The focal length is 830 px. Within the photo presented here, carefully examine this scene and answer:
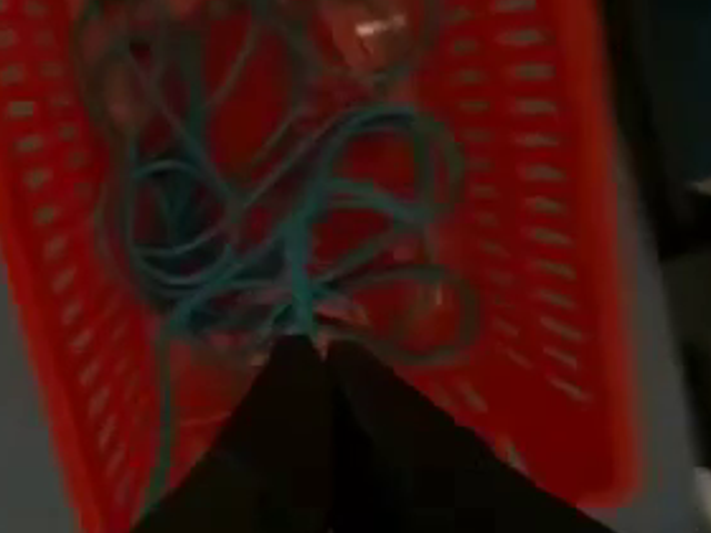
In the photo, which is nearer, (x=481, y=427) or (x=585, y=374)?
(x=585, y=374)

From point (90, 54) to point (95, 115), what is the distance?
0.015m

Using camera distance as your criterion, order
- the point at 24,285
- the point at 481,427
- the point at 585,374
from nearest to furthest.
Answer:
the point at 24,285 → the point at 585,374 → the point at 481,427

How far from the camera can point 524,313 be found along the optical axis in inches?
8.08

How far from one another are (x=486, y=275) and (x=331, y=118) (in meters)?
0.057

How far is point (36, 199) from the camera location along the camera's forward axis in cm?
15.9

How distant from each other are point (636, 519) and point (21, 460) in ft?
0.571

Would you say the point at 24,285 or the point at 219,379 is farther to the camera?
the point at 219,379

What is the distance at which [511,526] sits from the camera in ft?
0.207

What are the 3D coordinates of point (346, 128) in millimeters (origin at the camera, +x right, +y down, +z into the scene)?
(-3, -34, 202)

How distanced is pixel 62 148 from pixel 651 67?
0.496 ft

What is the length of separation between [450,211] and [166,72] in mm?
80

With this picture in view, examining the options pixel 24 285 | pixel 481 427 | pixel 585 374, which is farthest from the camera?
pixel 481 427

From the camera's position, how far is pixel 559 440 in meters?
0.195

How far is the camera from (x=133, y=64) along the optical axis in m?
0.188

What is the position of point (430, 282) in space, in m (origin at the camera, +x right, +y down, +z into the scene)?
(0.019, 0.004, 0.219)

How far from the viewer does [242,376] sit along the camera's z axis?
21.3 centimetres

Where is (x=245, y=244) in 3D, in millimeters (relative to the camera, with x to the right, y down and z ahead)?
(-28, -5, 205)

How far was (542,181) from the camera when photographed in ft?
0.595

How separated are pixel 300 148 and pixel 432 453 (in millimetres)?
135

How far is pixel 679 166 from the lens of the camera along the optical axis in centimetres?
23.0

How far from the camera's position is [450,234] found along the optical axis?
0.217 meters
